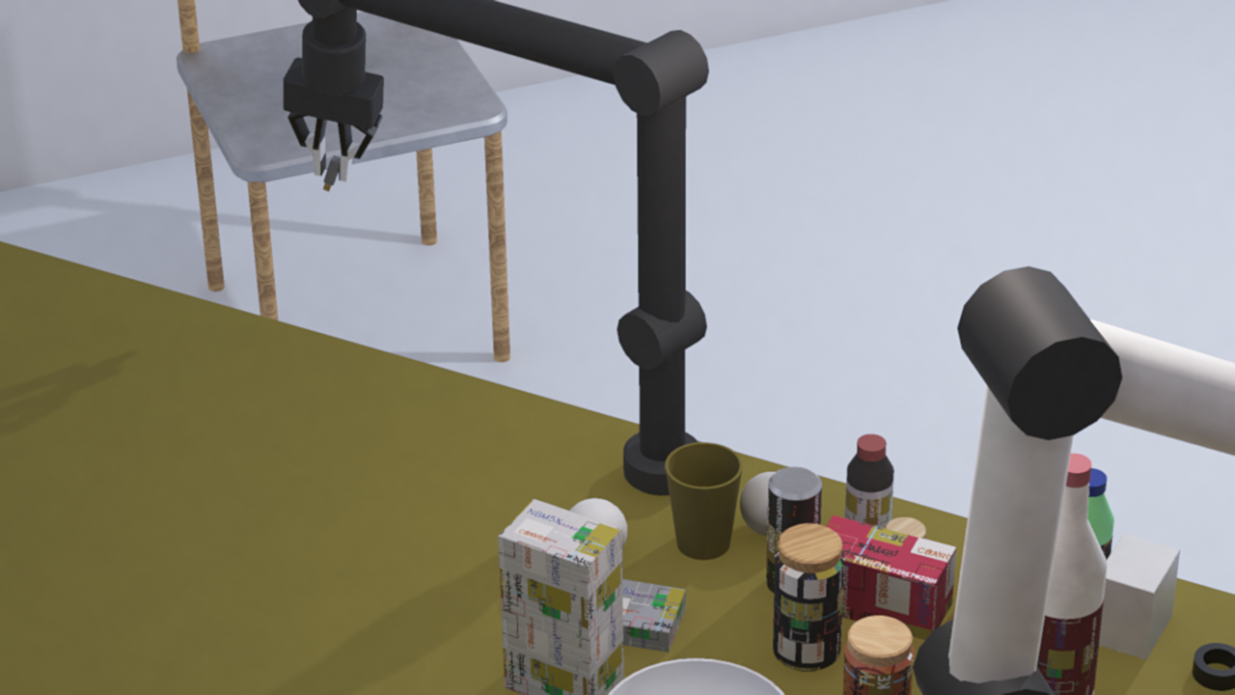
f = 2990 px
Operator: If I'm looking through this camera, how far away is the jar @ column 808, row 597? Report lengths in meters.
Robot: Depth: 2.86 m.
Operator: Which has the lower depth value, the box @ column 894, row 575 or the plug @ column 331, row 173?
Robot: The closer one is the box.
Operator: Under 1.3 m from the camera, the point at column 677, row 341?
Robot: No.
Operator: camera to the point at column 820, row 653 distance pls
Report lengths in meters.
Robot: The depth is 2.90 m.
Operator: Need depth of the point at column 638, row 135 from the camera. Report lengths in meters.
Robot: Roughly 2.94 m from the viewpoint.
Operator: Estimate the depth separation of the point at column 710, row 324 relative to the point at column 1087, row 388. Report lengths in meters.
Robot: About 2.58 m.
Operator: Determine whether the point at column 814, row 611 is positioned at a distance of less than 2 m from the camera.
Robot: No.
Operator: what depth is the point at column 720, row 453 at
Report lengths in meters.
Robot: 3.06 m, roughly.
